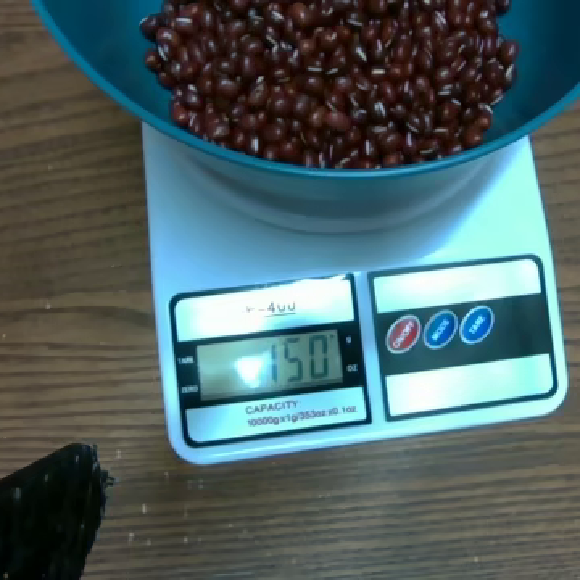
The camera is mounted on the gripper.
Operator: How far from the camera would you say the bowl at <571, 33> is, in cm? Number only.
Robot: 15.7
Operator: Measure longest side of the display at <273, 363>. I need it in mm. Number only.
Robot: 51
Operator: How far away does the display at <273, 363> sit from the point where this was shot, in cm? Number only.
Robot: 19.3
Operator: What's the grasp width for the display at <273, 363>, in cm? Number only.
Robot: 2.0
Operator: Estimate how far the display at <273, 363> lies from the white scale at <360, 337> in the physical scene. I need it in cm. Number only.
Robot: 3.3
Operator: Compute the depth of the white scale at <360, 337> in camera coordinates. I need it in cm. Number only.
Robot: 19.6
